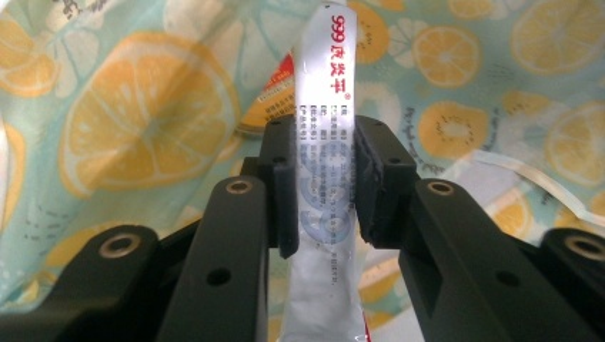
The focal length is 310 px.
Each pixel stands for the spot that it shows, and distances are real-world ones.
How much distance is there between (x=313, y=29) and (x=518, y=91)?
186mm

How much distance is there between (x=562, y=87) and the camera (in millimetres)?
195

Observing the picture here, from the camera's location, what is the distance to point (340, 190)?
0.095m

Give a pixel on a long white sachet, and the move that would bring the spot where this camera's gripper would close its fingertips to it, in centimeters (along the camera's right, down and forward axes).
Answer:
[324,91], offset (0.2, -1.8, -2.0)

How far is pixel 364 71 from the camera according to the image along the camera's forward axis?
8.04 inches

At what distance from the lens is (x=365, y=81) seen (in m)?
0.202

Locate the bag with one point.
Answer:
(141, 121)

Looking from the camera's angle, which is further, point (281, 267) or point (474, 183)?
point (474, 183)

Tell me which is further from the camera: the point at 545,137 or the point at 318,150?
the point at 545,137

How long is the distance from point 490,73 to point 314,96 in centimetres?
18.4

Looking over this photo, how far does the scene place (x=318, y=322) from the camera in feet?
0.322

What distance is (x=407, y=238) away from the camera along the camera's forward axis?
0.081 metres

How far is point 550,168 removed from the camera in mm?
197

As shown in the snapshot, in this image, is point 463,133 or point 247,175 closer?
point 247,175

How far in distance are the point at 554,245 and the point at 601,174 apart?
183 mm

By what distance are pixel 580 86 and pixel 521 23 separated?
0.187 ft

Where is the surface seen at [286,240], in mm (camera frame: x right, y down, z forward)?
(-5, 19, 86)

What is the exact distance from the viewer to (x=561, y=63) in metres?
0.196

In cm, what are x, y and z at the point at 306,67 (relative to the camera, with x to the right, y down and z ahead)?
(0.1, -2.9, 8.8)
